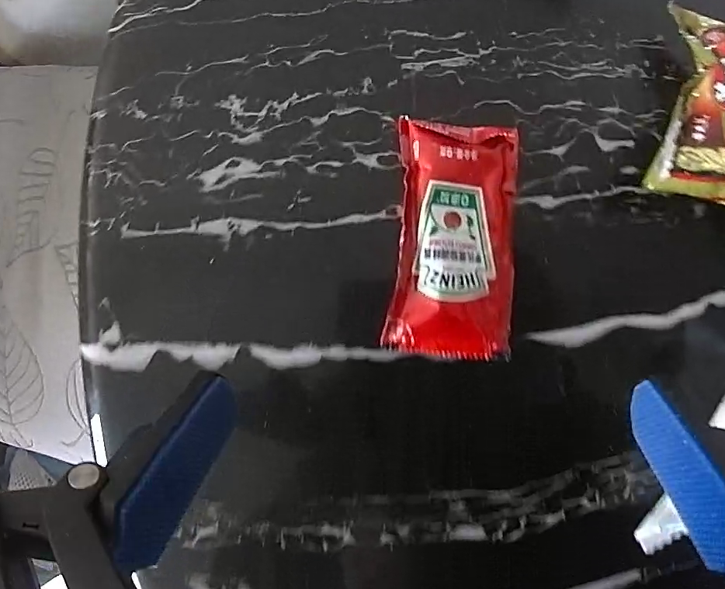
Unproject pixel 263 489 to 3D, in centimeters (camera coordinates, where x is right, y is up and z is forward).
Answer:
(-3.1, -5.8, 13.3)

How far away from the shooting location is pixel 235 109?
0.145 metres

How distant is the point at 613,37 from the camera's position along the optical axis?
0.137m

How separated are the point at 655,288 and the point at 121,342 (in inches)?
6.72

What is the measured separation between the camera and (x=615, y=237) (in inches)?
5.16

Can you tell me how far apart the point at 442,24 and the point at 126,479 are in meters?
0.158

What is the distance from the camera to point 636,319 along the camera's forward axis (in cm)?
12.8

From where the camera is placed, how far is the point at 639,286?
5.08 inches

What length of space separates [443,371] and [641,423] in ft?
0.185

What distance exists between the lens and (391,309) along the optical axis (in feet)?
0.439

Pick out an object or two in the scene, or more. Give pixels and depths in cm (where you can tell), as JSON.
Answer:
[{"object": "black marble table", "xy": [311, 42], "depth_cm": 14.4}, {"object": "red ketchup sachet", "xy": [450, 237]}]

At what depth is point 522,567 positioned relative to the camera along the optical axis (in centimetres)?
12.5

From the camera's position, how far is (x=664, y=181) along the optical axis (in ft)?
0.409

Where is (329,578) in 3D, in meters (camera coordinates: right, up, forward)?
(-0.014, -0.088, 0.129)

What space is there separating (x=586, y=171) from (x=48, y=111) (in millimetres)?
655
